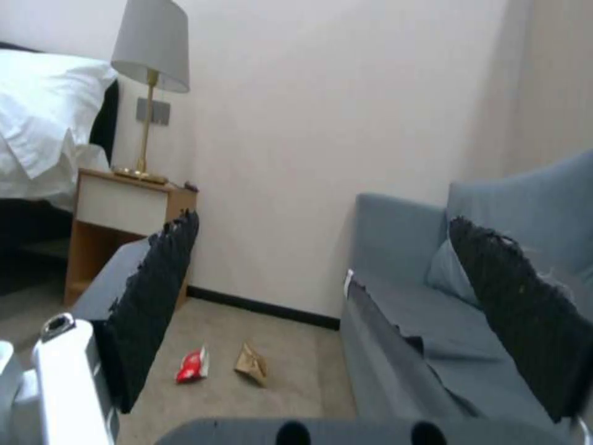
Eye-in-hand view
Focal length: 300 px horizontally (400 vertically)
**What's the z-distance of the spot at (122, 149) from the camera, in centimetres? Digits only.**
162.4

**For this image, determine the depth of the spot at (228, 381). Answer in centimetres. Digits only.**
102.1

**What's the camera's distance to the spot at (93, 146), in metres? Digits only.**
1.450

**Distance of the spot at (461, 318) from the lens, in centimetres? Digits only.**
86.6

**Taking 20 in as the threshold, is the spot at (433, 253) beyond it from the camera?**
yes

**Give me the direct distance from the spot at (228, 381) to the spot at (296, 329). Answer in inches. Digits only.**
22.5

